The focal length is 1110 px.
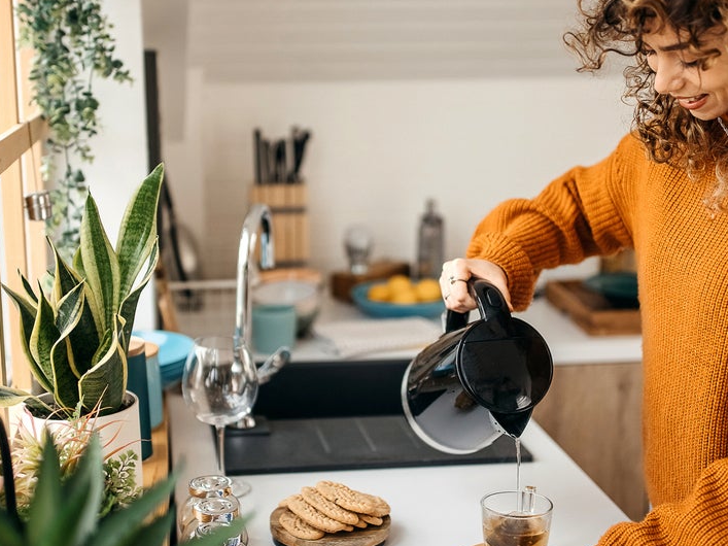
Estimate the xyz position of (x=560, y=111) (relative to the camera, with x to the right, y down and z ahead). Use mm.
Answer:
(646, -529, 3680)

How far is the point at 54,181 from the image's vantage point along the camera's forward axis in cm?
239

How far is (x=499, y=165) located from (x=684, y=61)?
236cm

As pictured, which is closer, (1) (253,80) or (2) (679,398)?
(2) (679,398)

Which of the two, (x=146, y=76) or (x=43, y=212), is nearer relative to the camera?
(x=43, y=212)

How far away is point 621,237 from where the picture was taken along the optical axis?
6.06 ft

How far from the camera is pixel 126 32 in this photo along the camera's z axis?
2371 millimetres

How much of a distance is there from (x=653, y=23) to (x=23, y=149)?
40.6 inches

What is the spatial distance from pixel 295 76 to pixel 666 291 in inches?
84.0

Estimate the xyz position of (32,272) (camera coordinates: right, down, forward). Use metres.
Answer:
(-0.64, 0.00, 2.15)

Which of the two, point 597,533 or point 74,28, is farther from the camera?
point 74,28

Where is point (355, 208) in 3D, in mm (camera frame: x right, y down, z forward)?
(-27, -209, 3628)

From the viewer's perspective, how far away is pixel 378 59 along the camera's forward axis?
3500 millimetres

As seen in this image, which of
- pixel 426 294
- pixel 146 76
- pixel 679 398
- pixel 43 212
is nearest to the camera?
pixel 679 398

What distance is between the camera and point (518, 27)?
136 inches

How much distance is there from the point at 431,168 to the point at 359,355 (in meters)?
1.13

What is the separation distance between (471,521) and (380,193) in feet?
6.74

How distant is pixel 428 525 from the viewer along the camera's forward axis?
1.66 m

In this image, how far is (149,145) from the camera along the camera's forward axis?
2513 mm

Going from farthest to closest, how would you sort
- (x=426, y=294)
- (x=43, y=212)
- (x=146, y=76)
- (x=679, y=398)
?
1. (x=426, y=294)
2. (x=146, y=76)
3. (x=43, y=212)
4. (x=679, y=398)

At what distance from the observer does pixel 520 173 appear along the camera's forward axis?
12.1ft

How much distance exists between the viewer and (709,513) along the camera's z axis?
1317 millimetres

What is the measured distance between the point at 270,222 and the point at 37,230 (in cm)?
46
